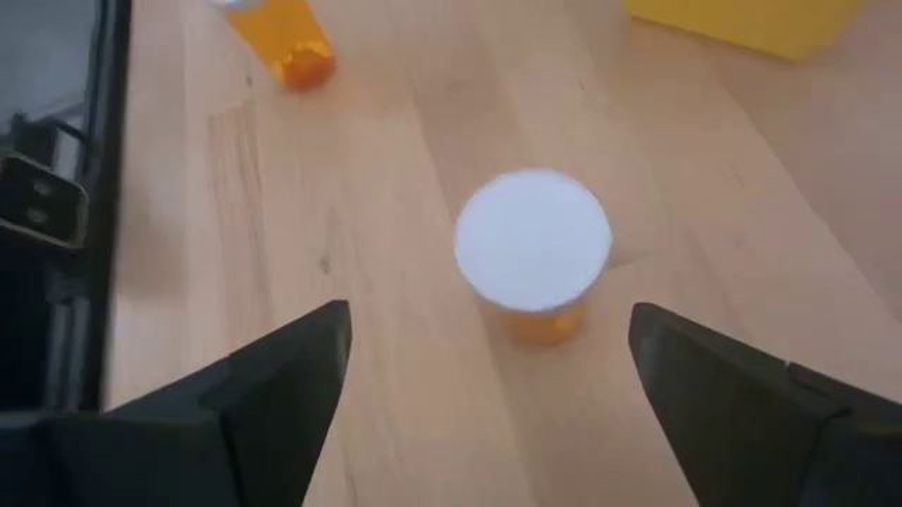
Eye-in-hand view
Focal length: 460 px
Query: Which is safer from a crop that removes the top part of the photo, the bottle at x=274, y=23 or the white cap at x=533, y=240?
Result: the white cap
Query: If the image were spun a whole turn in its own plane, would the bottle at x=274, y=23 lie to the right or left of the white cap at x=533, y=240?
Result: left
Query: Relative to the bottle at x=274, y=23, which way, right or left in the camera view, is the gripper's sideways misalignment?
Result: right
Query: Suppose a laser rangefinder on the camera measures both. Which reflection returns sooner, the white cap at x=533, y=240 or the bottle at x=274, y=23?
Result: the white cap
Query: For an observer way out past the bottle at x=274, y=23 and the white cap at x=533, y=240, facing the camera, which would be the background object, the white cap at x=533, y=240 or the bottle at x=274, y=23?
Result: the white cap
